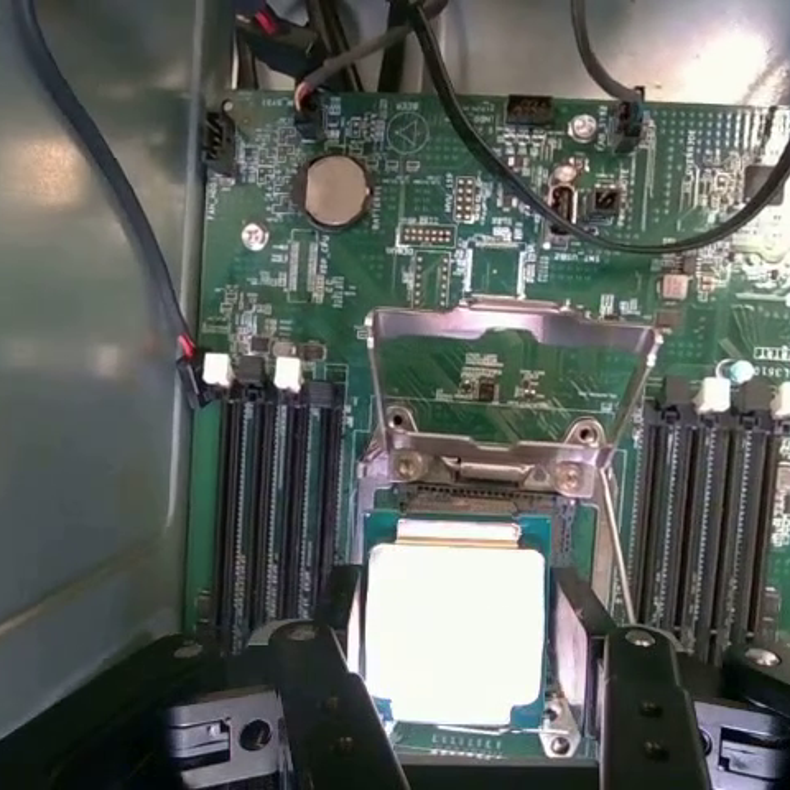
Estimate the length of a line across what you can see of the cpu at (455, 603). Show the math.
True span ≈ 4.4 cm
Endpoints: (451, 728), (459, 523)
Span in pixels = √((459 - 451)² + (728 - 523)²) = 205 px
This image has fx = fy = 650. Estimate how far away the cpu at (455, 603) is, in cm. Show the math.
Distance from the camera = focal length × true span / span in pixels = 650 × 4.4 / 205 = 14.0 cm
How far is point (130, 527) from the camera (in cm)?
17.3
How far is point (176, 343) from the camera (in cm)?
19.2
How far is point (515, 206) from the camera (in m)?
0.19
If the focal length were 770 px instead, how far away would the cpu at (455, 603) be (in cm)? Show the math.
Distance from the camera = focal length × true span / span in pixels = 770 × 4.4 / 205 = 16.5 cm
